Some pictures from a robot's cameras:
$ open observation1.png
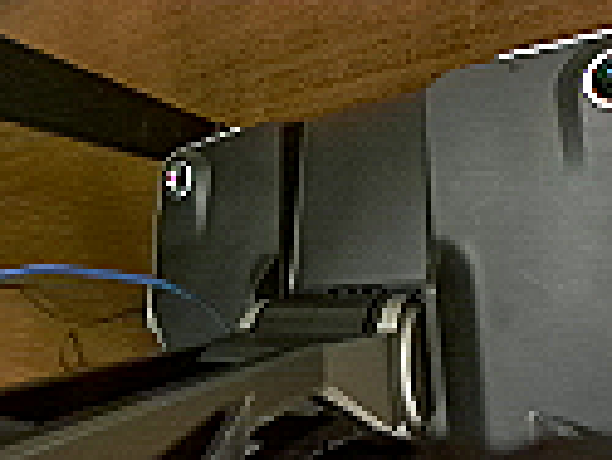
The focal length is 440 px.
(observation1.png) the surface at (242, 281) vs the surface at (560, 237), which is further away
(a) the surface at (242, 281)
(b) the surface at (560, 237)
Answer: a
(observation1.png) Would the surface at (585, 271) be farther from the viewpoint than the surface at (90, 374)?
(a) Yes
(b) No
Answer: a
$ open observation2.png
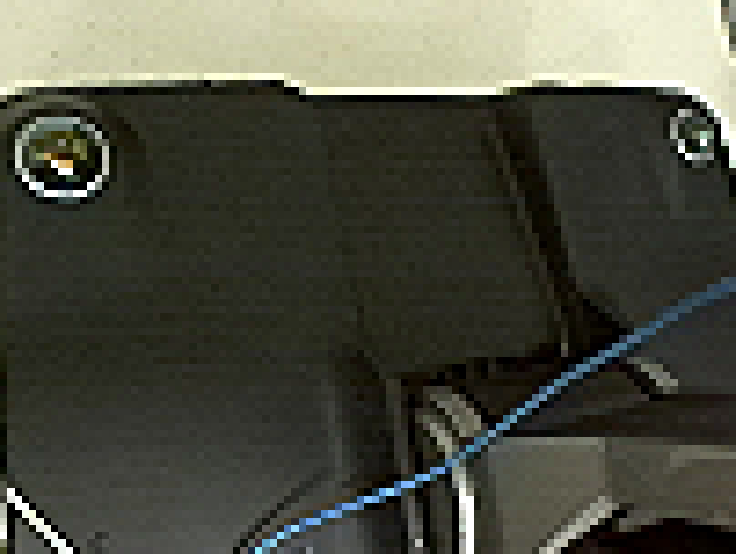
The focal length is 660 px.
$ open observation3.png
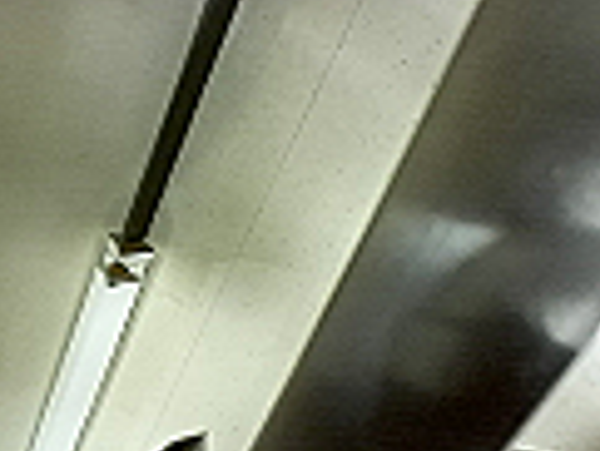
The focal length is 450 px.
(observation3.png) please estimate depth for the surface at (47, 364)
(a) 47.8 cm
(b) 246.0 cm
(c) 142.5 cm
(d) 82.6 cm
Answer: d
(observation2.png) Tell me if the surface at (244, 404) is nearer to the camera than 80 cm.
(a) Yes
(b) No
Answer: a
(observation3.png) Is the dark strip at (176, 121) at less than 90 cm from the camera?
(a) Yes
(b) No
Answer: a
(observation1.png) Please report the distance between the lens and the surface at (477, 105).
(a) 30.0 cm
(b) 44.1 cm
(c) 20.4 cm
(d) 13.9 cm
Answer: b
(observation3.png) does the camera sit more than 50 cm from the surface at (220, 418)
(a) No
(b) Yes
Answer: b
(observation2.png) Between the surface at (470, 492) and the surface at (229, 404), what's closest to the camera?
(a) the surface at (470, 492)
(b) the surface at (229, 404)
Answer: a
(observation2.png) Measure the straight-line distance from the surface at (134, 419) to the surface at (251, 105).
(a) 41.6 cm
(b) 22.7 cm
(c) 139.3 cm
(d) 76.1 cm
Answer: b
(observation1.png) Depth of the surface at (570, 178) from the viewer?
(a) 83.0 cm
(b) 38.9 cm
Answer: b
